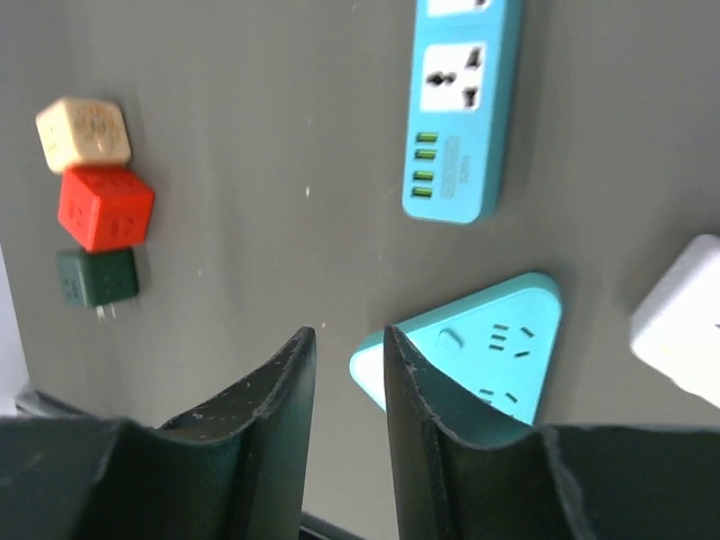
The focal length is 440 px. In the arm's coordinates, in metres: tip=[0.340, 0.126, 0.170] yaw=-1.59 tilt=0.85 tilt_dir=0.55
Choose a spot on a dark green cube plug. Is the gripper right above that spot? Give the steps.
Dark green cube plug: at (98, 277)
Where the gripper would land: (480, 266)
Gap right in the image ≈ -0.378 m
Gap up in the image ≈ -0.040 m
Image right, in the arm's axes = (cos(yaw), sin(yaw)) = (cos(-1.59), sin(-1.59)) = (-0.019, -1.000)
Image up, in the arm's axes = (-sin(yaw), cos(yaw)) = (1.000, -0.019)
Move = gap right × image right + gap up × image up = -0.378 × (-0.019, -1.000) + (-0.040) × (1.000, -0.019) = (-0.033, 0.379) m
New position = tip + move = (0.340, 0.126) + (-0.033, 0.379) = (0.307, 0.505) m
Distance to move = √((-0.033)² + 0.379²) = 0.380 m
Lined up (within 0.02 m)? 0.380 ≥ 0.02, so no
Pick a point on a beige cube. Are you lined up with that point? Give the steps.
Beige cube: at (84, 133)
Where the gripper would land: (480, 266)
Gap right in the image ≈ -0.360 m
Gap up in the image ≈ 0.099 m
Image right, in the arm's axes = (cos(yaw), sin(yaw)) = (cos(-1.59), sin(-1.59)) = (-0.019, -1.000)
Image up, in the arm's axes = (-sin(yaw), cos(yaw)) = (1.000, -0.019)
Move = gap right × image right + gap up × image up = -0.360 × (-0.019, -1.000) + 0.099 × (1.000, -0.019) = (0.106, 0.358) m
New position = tip + move = (0.340, 0.126) + (0.106, 0.358) = (0.446, 0.484) m
Distance to move = √(0.106² + 0.358²) = 0.373 m
Lined up (within 0.02 m)? 0.373 ≥ 0.02, so no
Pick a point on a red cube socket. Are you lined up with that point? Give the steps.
Red cube socket: at (107, 207)
Where the gripper would land: (480, 266)
Gap right in the image ≈ -0.331 m
Gap up in the image ≈ 0.032 m
Image right, in the arm's axes = (cos(yaw), sin(yaw)) = (cos(-1.59), sin(-1.59)) = (-0.019, -1.000)
Image up, in the arm's axes = (-sin(yaw), cos(yaw)) = (1.000, -0.019)
Move = gap right × image right + gap up × image up = -0.331 × (-0.019, -1.000) + 0.032 × (1.000, -0.019) = (0.038, 0.330) m
New position = tip + move = (0.340, 0.126) + (0.038, 0.330) = (0.378, 0.456) m
Distance to move = √(0.038² + 0.330²) = 0.332 m
Lined up (within 0.02 m)? 0.332 ≥ 0.02, so no
